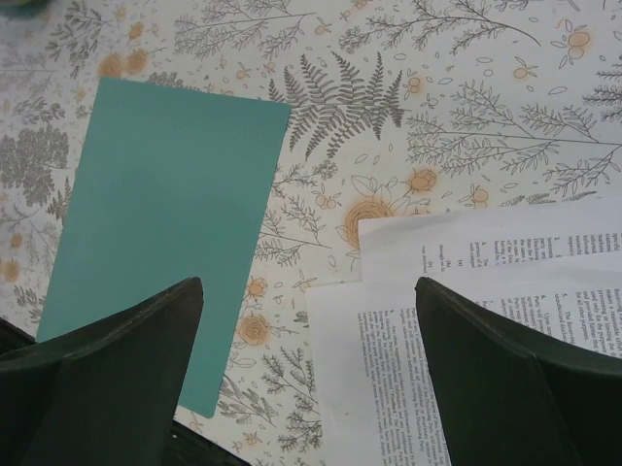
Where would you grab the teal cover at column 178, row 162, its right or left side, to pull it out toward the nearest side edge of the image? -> Left.
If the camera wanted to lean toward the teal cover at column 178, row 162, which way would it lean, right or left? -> Left.
